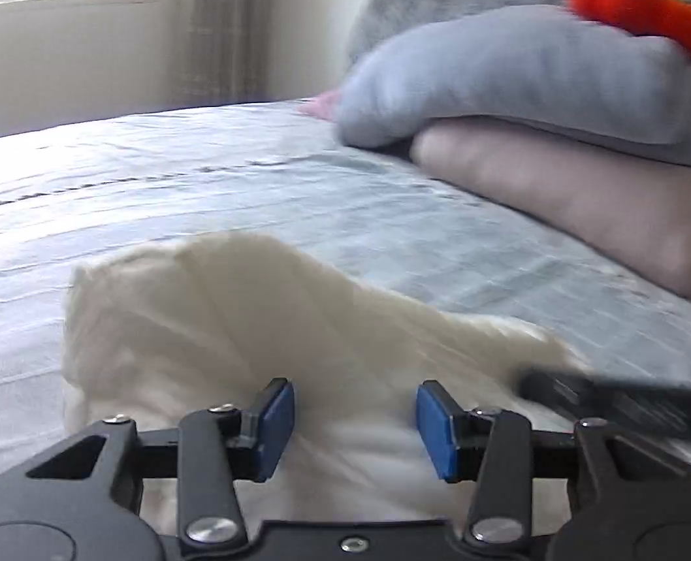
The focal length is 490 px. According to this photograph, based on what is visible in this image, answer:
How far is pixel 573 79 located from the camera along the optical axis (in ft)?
1.929

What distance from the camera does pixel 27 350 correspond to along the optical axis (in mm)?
341

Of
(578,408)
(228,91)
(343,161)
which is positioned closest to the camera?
(578,408)

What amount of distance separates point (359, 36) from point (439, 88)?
1046 mm

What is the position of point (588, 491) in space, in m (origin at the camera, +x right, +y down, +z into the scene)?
(0.043, 0.037, 0.072)

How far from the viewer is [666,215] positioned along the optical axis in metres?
0.544

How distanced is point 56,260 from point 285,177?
0.425 m

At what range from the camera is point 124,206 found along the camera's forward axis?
2.098ft

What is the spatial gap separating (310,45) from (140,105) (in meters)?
0.898

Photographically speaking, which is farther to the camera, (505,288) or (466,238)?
(466,238)

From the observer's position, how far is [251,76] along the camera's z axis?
2.383 metres

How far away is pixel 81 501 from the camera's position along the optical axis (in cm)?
6.1

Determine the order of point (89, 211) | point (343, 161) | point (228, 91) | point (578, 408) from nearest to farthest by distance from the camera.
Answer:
point (578, 408) < point (89, 211) < point (343, 161) < point (228, 91)

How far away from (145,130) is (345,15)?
1.188 m

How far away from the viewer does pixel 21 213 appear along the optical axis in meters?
0.592

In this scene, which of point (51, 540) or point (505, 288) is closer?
point (51, 540)

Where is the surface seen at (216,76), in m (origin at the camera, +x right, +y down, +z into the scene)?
(-0.652, -1.021, 2.228)

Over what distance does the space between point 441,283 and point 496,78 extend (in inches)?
14.67

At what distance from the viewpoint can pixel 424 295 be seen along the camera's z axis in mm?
492

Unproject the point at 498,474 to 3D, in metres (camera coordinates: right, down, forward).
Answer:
(0.026, 0.033, 0.075)

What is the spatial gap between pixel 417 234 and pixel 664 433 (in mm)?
513

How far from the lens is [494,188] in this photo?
758 millimetres

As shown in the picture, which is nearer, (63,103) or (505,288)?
(505,288)
